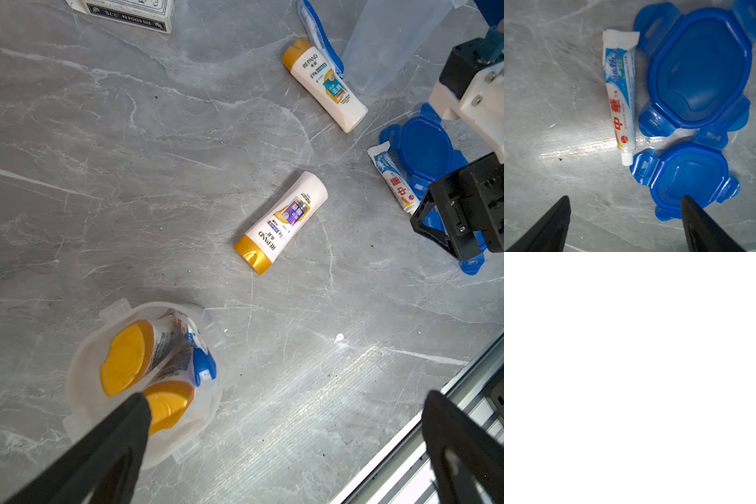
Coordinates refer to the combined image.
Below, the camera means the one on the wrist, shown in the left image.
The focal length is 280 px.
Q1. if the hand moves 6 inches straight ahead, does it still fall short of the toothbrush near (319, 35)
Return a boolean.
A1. true

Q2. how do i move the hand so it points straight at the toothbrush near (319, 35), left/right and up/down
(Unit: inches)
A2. 1.6 inches to the right; 6.0 inches up

